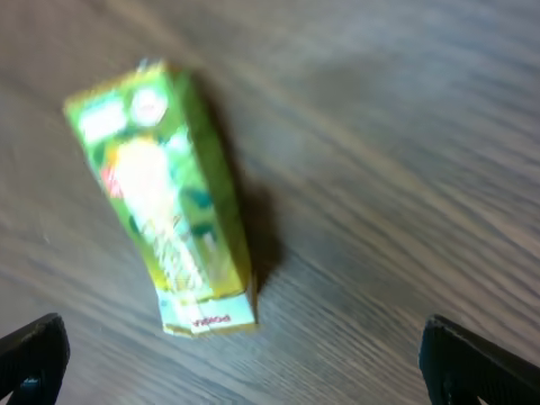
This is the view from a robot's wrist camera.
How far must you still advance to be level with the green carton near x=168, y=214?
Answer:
7.5 centimeters
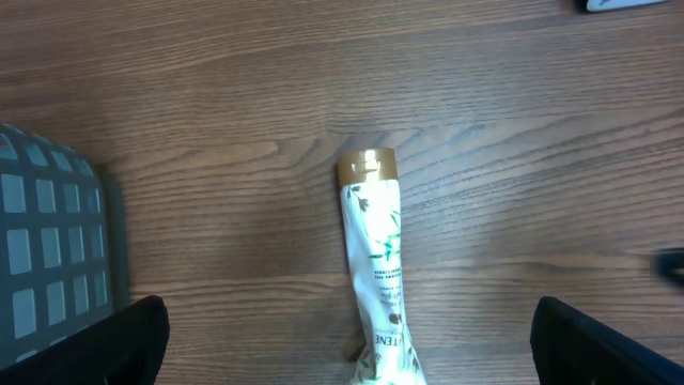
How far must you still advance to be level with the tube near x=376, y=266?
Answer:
13.9 centimeters
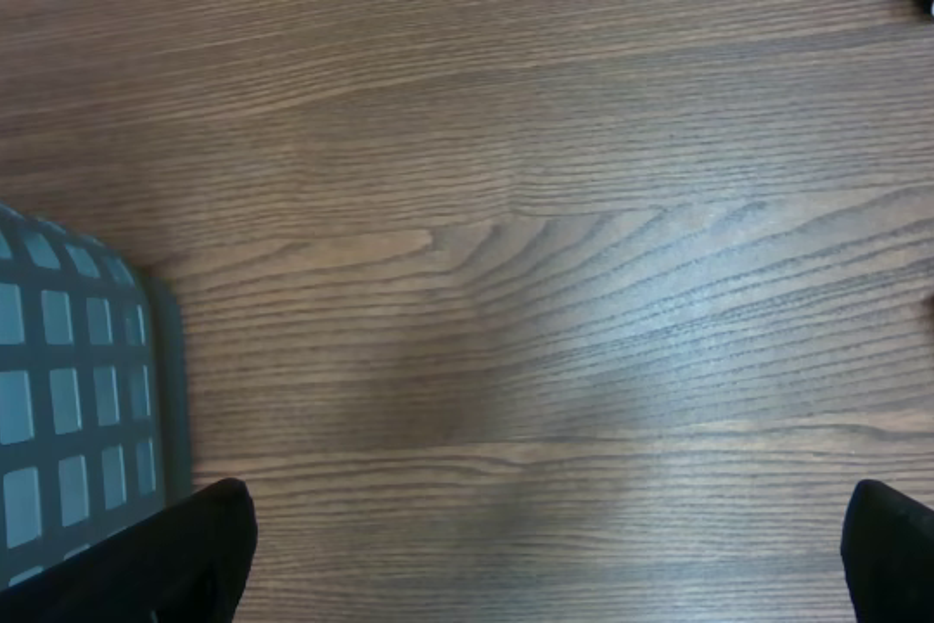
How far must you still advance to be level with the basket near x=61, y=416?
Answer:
11.1 centimeters
